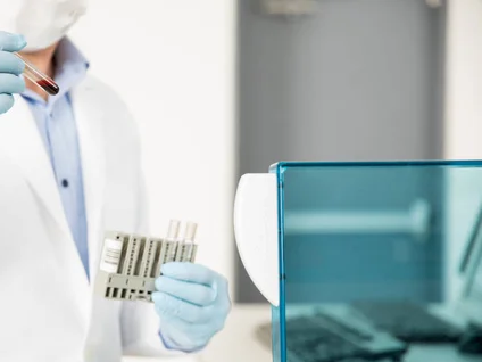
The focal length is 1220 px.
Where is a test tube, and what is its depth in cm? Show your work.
Position in the image: (39, 77)
Opposite edges: (14, 52), (57, 93)
Span in the image = sqrt((57 - 14)**2 + (93 - 52)**2) = 59 px
Real span ~ 6.3 cm
Depth = focal length * real span / span in the image = 1220 * 6.3 / 59 = 130.3 cm
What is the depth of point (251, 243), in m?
1.063
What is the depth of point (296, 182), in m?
1.066
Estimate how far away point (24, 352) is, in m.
1.423
